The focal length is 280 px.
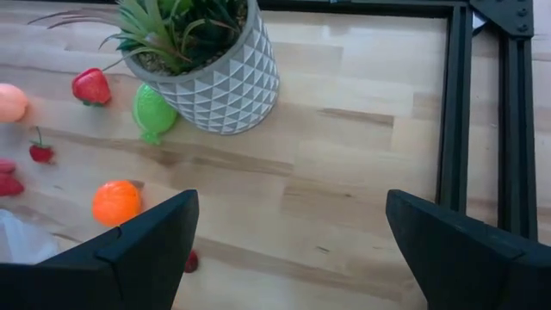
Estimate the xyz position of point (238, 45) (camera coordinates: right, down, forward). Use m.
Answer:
(-0.029, -0.088, 0.226)

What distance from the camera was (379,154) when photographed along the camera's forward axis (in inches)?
11.96

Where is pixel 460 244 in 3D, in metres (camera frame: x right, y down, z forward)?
(0.048, 0.023, 0.072)

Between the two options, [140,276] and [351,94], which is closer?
[140,276]

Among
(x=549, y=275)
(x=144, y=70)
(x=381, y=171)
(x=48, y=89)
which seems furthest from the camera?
(x=48, y=89)

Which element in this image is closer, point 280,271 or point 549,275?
point 549,275

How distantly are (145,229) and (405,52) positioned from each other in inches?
14.22

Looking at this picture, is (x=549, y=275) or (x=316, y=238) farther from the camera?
(x=316, y=238)

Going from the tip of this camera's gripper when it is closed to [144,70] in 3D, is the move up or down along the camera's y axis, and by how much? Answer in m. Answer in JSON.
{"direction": "up", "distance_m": 0.092}

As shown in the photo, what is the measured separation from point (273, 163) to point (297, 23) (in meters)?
0.202

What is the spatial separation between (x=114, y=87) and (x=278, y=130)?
0.851ft

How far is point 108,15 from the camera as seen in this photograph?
464mm

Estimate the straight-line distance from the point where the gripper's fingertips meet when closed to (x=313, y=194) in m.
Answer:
0.198

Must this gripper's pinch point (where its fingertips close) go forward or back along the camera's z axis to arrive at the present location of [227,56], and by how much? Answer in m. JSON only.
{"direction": "forward", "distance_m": 0.118}

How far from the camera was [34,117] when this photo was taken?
41.8cm

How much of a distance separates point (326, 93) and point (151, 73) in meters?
0.198

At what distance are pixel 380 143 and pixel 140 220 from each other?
0.280 m

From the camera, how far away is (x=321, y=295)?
0.269 meters

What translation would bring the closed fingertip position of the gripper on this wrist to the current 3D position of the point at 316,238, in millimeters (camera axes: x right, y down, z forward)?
(33, 68, 178)

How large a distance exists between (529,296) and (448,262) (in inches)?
0.82

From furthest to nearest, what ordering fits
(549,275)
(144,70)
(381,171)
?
(381,171) > (144,70) > (549,275)

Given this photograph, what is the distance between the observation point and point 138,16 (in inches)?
8.44

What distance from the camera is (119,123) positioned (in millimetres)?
384

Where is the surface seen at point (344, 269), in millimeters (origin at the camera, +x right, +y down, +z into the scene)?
(69, 113, 273)

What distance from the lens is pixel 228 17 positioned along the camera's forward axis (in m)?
0.213

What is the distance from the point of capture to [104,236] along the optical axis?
6.7cm

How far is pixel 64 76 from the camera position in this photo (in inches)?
17.14
